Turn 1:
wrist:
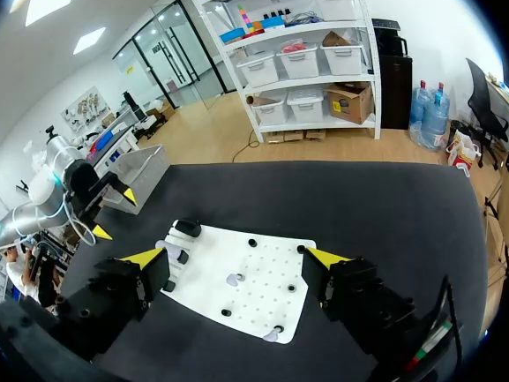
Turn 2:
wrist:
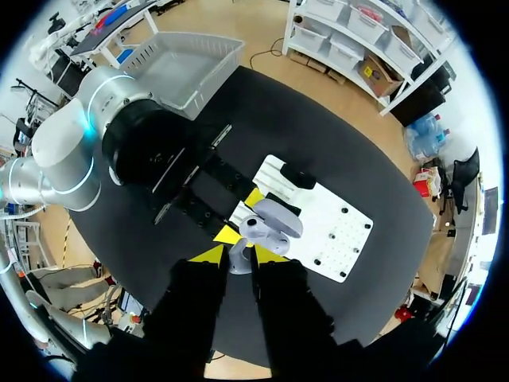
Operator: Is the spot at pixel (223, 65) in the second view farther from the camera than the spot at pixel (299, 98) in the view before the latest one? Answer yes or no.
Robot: no
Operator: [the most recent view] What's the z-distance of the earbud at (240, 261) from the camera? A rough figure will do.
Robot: 0.1 metres
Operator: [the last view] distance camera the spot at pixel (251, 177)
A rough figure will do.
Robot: 0.3 metres
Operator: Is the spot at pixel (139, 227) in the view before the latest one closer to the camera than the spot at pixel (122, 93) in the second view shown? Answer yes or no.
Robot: no
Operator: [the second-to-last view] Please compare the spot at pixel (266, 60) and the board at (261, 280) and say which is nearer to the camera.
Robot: the board at (261, 280)
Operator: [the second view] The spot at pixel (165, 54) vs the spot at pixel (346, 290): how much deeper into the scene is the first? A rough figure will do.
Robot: 0.1 metres
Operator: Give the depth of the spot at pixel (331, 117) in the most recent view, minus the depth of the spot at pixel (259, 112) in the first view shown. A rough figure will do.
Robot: -1.2 metres
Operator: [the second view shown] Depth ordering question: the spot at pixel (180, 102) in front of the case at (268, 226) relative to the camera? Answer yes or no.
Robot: no
